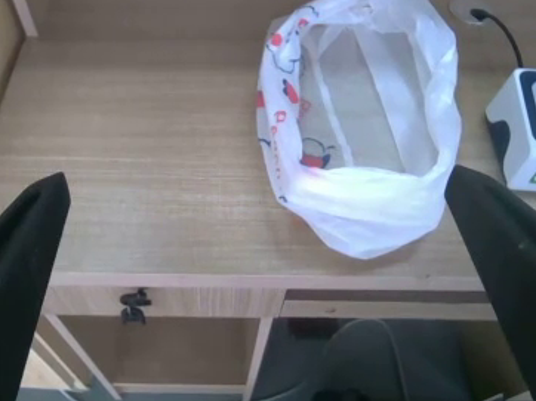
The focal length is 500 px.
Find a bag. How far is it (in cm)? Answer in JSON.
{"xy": [356, 107], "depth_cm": 53.5}
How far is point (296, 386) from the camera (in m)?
1.04
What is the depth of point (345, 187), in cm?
37.9
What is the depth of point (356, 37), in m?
0.59
